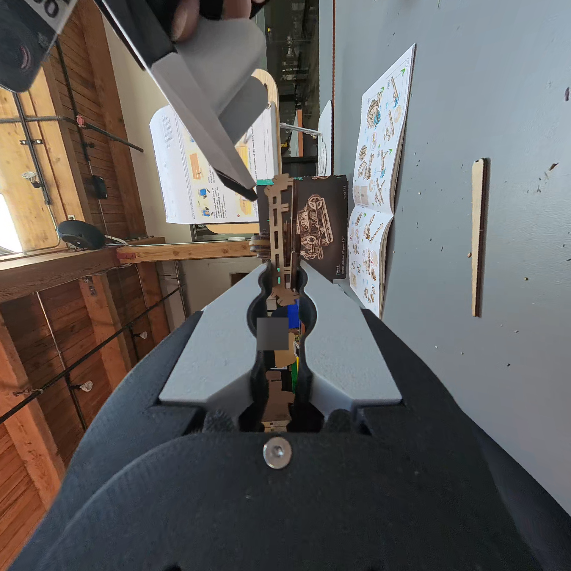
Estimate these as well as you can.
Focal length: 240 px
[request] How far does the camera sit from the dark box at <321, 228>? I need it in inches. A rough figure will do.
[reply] Approx. 18 in
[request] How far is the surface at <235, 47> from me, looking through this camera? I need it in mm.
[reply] Approx. 119 mm
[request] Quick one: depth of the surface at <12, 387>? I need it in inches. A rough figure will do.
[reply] Approx. 81 in
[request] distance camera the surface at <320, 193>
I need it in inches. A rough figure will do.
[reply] Approx. 18 in
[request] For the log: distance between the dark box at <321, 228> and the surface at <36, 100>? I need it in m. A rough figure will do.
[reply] Approx. 3.80 m
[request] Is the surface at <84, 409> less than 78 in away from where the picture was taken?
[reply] No
